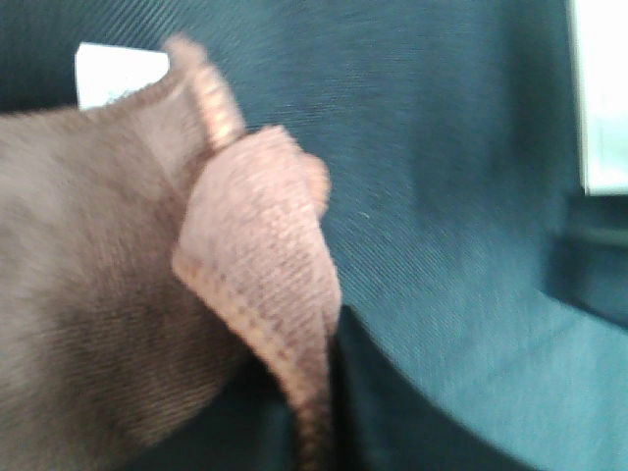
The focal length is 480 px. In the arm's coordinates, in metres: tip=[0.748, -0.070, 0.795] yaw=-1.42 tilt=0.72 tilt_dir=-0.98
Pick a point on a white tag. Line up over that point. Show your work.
White tag: at (118, 73)
Where the gripper would land: (197, 291)
Error right in the picture: about -0.026 m
Error up in the picture: about 0.071 m
Picture right, in the arm's axes = (cos(yaw), sin(yaw)) = (cos(-1.42), sin(-1.42)) = (0.150, -0.989)
Picture up, in the arm's axes = (-sin(yaw), cos(yaw)) = (0.989, 0.150)
Move = error right * picture right + error up * picture up = -0.026 * (0.150, -0.989) + 0.071 * (0.989, 0.150) = (0.066, 0.036) m
New position = tip + move = (0.748, -0.070) + (0.066, 0.036) = (0.814, -0.034) m
Distance to move = sqrt(0.066^2 + 0.036^2) = 0.075 m
Lined up before the move (within 0.02 m)? 0.075 >= 0.02, so no
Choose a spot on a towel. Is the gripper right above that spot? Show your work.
Towel: at (109, 285)
Where the gripper would land: (197, 291)
Error right in the picture: about -0.033 m
Error up in the picture: about 0.008 m
Picture right, in the arm's axes = (cos(yaw), sin(yaw)) = (cos(-1.42), sin(-1.42)) = (0.150, -0.989)
Picture up, in the arm's axes = (-sin(yaw), cos(yaw)) = (0.989, 0.150)
Move = error right * picture right + error up * picture up = -0.033 * (0.150, -0.989) + 0.008 * (0.989, 0.150) = (0.003, 0.034) m
New position = tip + move = (0.748, -0.070) + (0.003, 0.034) = (0.751, -0.036) m
Distance to move = sqrt(0.003^2 + 0.034^2) = 0.034 m
Lined up (within 0.02 m)? 0.034 >= 0.02, so no
